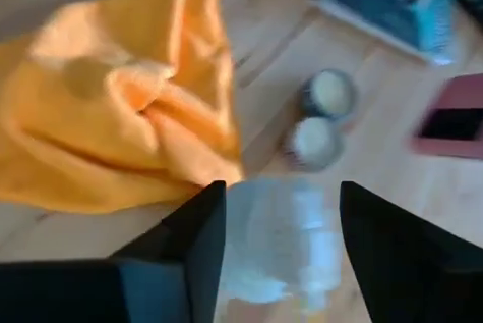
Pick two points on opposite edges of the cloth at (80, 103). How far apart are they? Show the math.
Physical size ≈ 18.8 cm
Edge pixels: (66, 5), (97, 212)
Size in the image = √((97 − 66)² + (212 − 5)²) = 209 px
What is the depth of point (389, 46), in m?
0.458
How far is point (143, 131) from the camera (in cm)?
26.7
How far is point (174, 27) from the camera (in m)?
0.326
